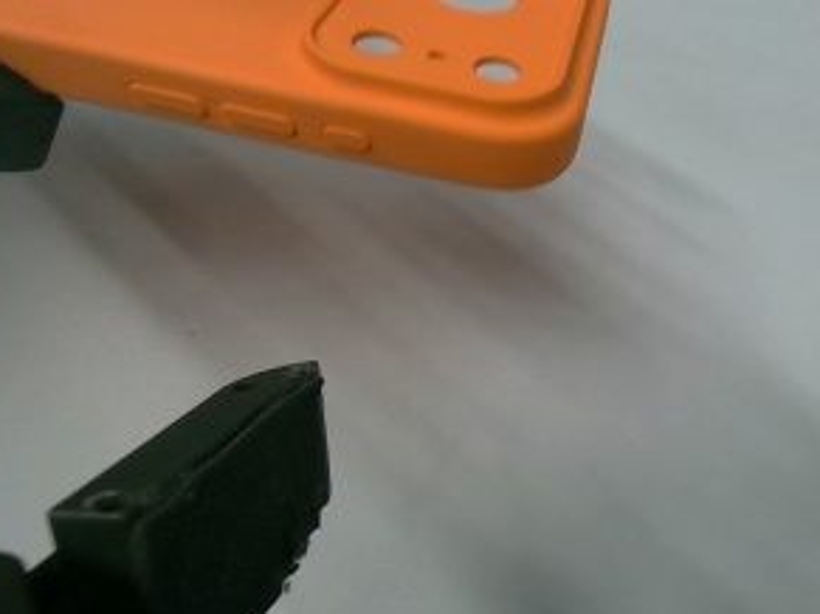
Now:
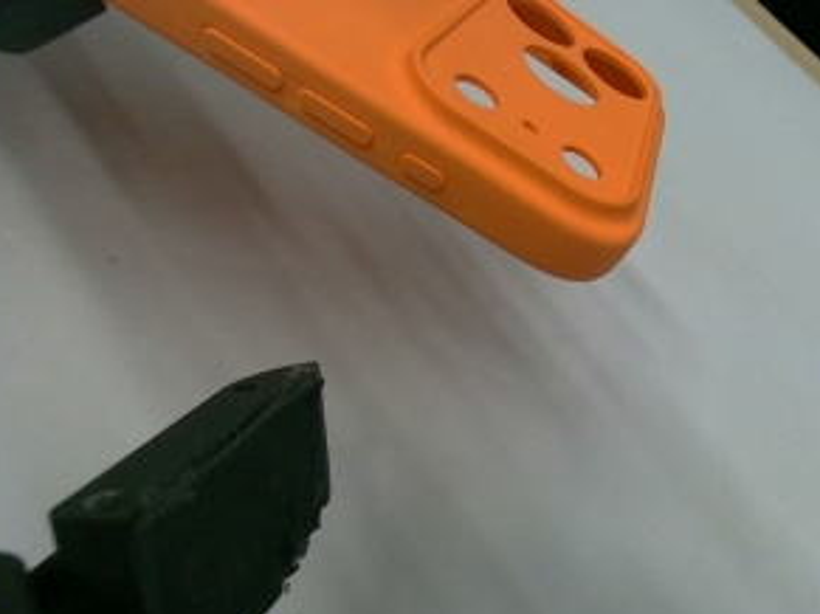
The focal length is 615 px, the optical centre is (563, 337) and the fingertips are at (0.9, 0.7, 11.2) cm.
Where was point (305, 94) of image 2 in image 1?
[226, 109]
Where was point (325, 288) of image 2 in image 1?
[374, 284]
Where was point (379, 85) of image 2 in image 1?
[281, 75]
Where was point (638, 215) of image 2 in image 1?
[574, 99]
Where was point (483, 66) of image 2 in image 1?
[384, 15]
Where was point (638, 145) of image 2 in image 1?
[566, 27]
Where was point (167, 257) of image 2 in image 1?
[238, 303]
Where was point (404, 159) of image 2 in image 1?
[326, 132]
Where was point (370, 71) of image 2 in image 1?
[272, 66]
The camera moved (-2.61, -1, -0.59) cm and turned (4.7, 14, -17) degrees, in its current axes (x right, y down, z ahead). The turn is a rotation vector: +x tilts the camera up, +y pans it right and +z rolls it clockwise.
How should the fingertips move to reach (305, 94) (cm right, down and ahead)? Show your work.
Match in image 1: (226, 109)
Lens distortion: small
With the camera's turn undone = (226, 109) rotated by (-4.7, -14, 17) degrees = (109, 9)
Disparity in x = 109 - 305 = -196 px
Pixels from centre = 109 - 563 = -454 px
Depth = (focal length * move right - pixels from centre * move ahead) / disparity = (615 * (-2.61) - (-454) * (-0.59)) / (-196) = (-1605.15 - 267.86) / (-196) = -1873.01 / (-196) = 9.6 cm
Right of the camera = (x - centre x) * depth / focal length = (305 - 563) * 9.6 / 615 = -4.0 cm
Down from the camera = (y - centre y) * depth / focal length = (94 - 337) * 9.6 / 615 = -3.8 cm
Offset = (right, down, depth) - fingertips = (-4.0, -3.8, 9.6) - (0.9, 0.7, 11.2) = (-4.9, -4.5, -1.6) cm
Is that point where the fingertips would close? no
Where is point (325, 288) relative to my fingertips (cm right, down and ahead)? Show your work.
Match in image 1: (374, 284)
Lens distortion: small
With the camera's turn undone = (374, 284) rotated by (-4.7, -14, 17) degrees = (217, 249)
Disparity in x = 217 - 325 = -108 px
Pixels from centre = 217 - 563 = -346 px
Depth = (focal length * move right - pixels from centre * move ahead) / disparity = (615 * (-2.61) - (-346) * (-0.59)) / (-108) = (-1605.15 - 204.14) / (-108) = -1809.29 / (-108) = 16.8 cm
Right of the camera = (x - centre x) * depth / focal length = (325 - 563) * 16.8 / 615 = -6.5 cm
Down from the camera = (y - centre y) * depth / focal length = (288 - 337) * 16.8 / 615 = -1.3 cm
Offset = (right, down, depth) - fingertips = (-6.5, -1.3, 16.8) - (0.9, 0.7, 11.2) = (-7.4, -2.0, 5.6) cm
Is that point where the fingertips would close? no
